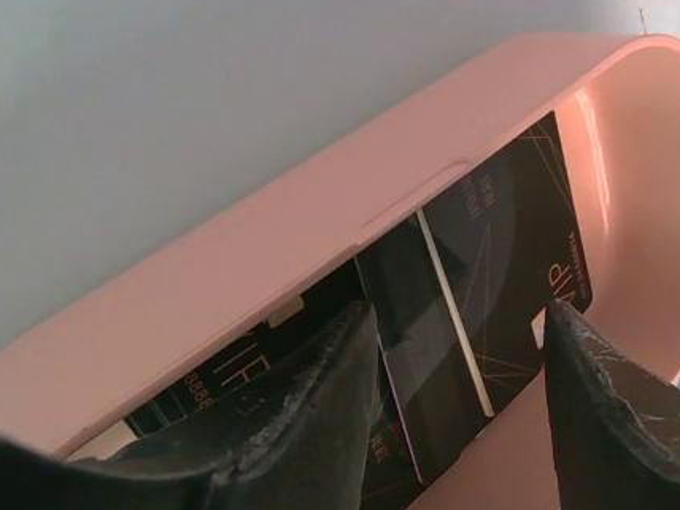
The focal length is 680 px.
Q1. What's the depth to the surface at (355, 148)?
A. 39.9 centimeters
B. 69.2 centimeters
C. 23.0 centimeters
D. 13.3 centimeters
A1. D

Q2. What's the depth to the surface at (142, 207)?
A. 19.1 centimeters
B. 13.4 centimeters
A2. B

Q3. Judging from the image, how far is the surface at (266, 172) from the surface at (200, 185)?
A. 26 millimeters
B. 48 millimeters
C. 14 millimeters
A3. C

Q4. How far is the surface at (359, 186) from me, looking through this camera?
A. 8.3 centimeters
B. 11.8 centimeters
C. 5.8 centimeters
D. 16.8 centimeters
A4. B

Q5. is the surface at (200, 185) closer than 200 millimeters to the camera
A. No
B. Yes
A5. B

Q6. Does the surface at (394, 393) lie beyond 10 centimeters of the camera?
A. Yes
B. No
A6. A

